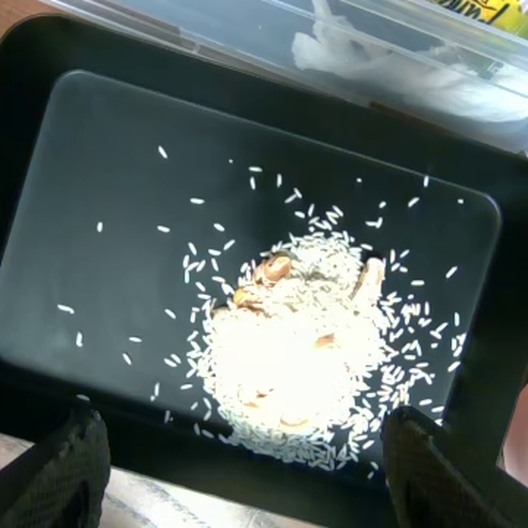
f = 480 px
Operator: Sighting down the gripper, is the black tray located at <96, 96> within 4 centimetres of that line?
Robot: Nope.
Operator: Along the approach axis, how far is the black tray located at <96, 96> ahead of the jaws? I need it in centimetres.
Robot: About 18.9 centimetres along the axis.
